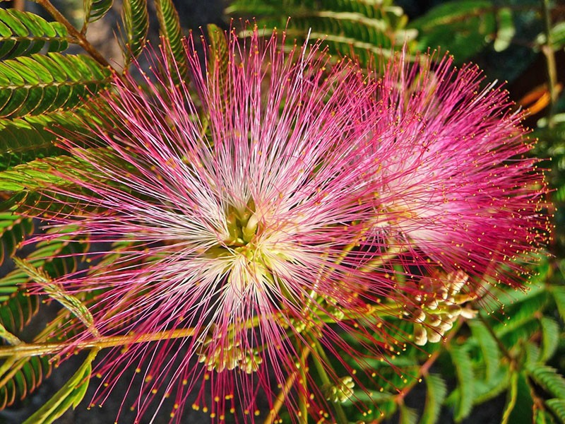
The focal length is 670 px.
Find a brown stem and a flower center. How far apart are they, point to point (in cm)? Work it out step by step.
Brown stem: pixel (427, 364), depth ≈ 12.5 cm
Flower center: pixel (241, 225), depth ≈ 10.8 cm
Offset in the image plane ≈ 4.3 cm
Depth offset = 12.5 − 10.8 = 1.7 cm
Distance = √(offset in the image plane² + depth offset²) = √(4.3² + 1.7²) = 4.6 cm
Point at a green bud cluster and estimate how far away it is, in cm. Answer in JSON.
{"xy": [439, 307], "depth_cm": 9.9}
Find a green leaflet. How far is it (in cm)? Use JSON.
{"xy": [58, 294], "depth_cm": 8.8}
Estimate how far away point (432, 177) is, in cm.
10.6
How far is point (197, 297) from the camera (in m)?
0.103
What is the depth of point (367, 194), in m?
0.104
